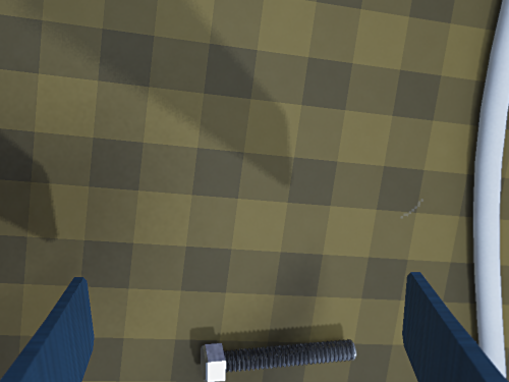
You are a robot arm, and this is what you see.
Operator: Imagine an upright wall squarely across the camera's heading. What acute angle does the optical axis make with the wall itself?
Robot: 19 degrees
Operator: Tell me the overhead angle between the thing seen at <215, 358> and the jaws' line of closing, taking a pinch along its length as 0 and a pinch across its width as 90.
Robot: 2 degrees
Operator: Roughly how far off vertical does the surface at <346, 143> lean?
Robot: 90 degrees
